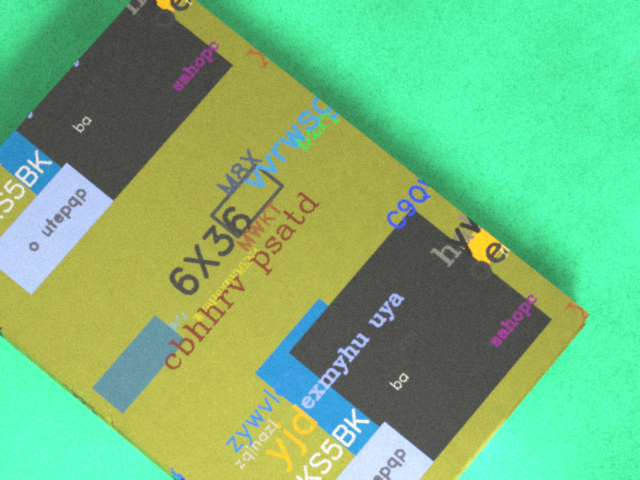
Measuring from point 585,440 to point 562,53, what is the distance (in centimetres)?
16.4

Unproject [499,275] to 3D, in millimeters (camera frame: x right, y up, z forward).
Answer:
(72, -14, 1154)

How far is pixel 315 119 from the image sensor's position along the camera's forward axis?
1.170 meters

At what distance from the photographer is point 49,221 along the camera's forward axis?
1.160 meters

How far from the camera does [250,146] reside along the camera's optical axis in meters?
1.167

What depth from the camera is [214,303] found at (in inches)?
45.31

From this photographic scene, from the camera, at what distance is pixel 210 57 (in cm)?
117.7

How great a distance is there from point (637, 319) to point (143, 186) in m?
0.207

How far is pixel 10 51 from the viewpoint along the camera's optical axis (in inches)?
47.10

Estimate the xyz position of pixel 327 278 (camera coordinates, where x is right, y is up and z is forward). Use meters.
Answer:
(0.003, -0.015, 1.153)

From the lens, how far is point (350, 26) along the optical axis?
1.199 m

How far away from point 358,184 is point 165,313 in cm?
9.4

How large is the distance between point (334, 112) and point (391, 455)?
143 millimetres

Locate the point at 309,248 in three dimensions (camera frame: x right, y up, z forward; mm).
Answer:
(-4, -3, 1157)

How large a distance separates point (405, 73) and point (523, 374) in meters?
0.140

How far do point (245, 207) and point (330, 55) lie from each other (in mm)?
80

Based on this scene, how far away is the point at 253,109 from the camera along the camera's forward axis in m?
1.171

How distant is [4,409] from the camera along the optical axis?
1158mm
